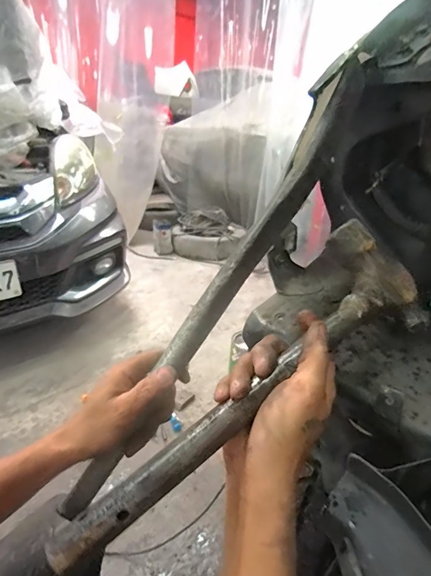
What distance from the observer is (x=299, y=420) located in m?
0.255

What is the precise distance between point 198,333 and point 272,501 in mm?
161

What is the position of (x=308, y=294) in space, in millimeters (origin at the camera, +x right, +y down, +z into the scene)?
(104, 8, 407)

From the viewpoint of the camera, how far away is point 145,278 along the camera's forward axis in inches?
91.45

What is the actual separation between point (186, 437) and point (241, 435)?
0.047m

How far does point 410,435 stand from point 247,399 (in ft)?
0.434

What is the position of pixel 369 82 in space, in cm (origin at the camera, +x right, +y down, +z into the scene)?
(14.3, -18.9, 35.4)

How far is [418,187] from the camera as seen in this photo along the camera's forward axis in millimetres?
456

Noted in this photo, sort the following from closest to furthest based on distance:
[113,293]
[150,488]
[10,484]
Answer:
1. [150,488]
2. [10,484]
3. [113,293]

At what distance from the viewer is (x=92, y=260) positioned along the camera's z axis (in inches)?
63.19

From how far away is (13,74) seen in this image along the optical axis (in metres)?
1.467

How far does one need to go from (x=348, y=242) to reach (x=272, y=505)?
0.789ft

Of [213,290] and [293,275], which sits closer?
[213,290]

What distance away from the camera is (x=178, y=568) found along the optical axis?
2.718 ft

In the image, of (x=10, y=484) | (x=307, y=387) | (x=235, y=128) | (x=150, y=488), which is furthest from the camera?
(x=235, y=128)

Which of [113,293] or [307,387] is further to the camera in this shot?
[113,293]

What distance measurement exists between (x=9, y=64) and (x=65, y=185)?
1.528ft

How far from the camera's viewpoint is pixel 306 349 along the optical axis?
0.284 m

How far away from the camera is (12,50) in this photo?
1.486m

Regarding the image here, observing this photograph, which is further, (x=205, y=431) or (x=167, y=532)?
(x=167, y=532)

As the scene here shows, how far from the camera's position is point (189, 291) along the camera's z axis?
2.259 meters

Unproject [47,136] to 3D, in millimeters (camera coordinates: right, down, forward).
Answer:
(-801, -713, 1798)

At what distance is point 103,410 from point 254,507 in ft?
0.544
